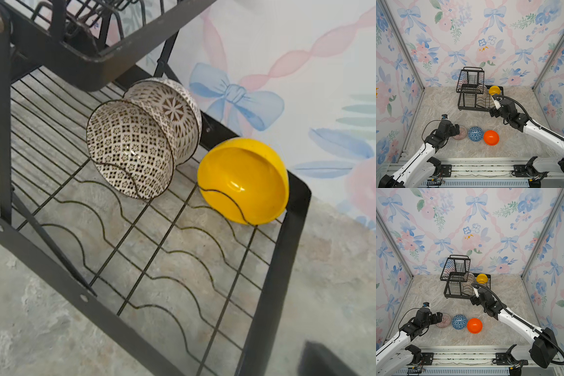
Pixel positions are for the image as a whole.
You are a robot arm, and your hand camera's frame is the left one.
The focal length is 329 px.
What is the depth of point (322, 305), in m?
0.415
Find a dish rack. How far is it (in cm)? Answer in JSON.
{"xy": [57, 274], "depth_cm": 28.2}
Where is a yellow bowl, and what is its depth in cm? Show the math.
Position in the image: (242, 179)
Endpoints: (224, 142), (265, 223)
Size in the image = √((265 - 224)² + (223 - 142)²) = 91 px
Physical size ≈ 10.8 cm
Distance = focal length × physical size / size in the image = 329 × 10.8 / 91 = 39.0 cm
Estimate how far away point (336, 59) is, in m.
0.409
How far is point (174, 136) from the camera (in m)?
0.352
